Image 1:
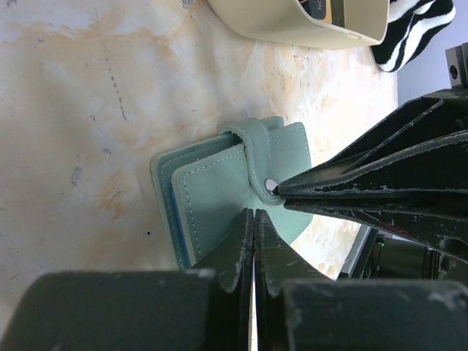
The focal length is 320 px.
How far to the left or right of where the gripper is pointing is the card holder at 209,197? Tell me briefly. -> Something like 0.7 inches to the left.
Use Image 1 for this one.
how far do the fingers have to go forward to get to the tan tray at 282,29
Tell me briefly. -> About 2.4 inches, forward only.
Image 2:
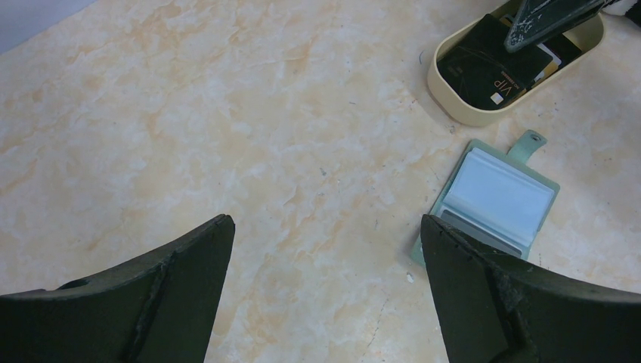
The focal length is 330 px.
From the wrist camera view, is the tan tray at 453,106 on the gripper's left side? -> no
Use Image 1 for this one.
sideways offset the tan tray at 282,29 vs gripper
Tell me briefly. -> 0.5 inches to the right, approximately.
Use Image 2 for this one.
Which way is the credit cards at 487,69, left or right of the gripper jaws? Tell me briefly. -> I'd say right.
